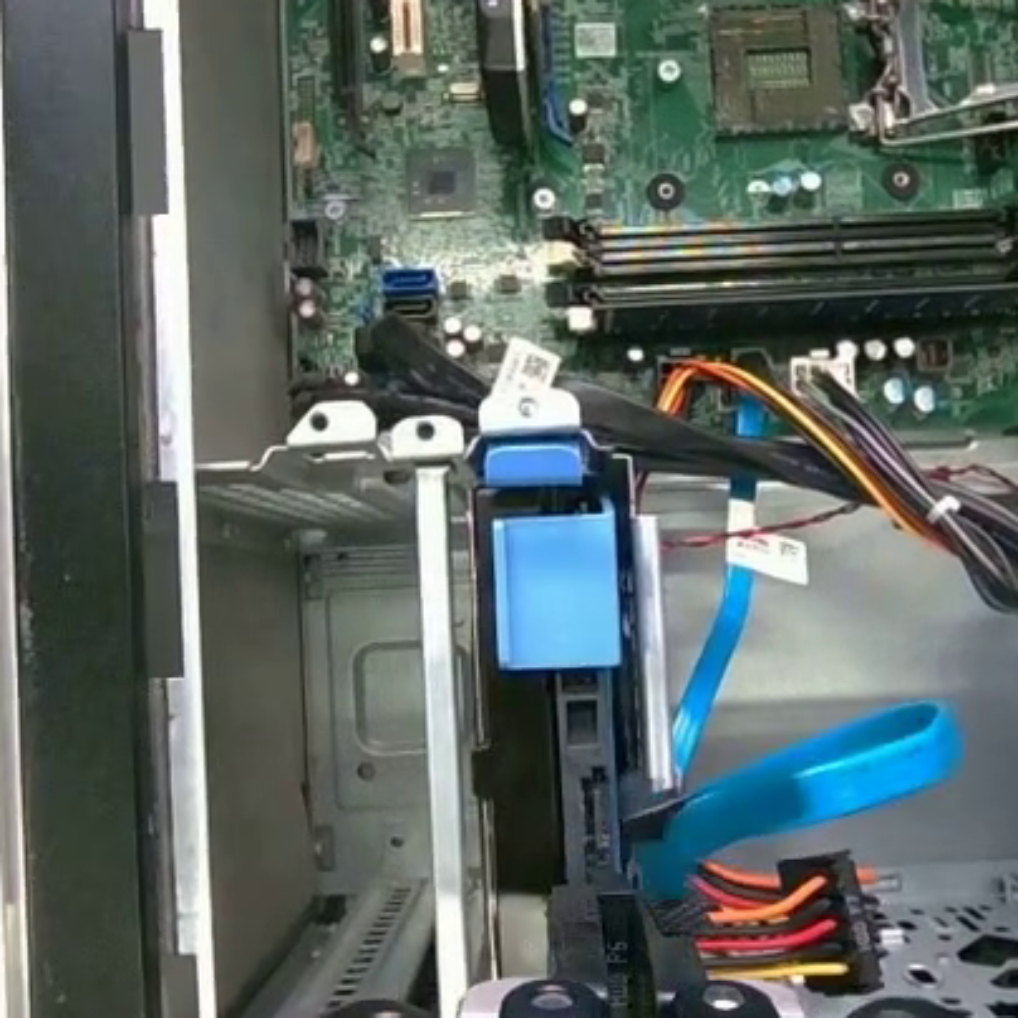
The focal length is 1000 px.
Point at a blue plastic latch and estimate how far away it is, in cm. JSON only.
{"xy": [558, 618], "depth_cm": 17.1}
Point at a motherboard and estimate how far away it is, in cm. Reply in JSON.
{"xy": [603, 147], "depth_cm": 31.8}
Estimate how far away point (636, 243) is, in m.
0.309
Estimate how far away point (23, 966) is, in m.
0.154
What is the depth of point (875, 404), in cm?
31.3
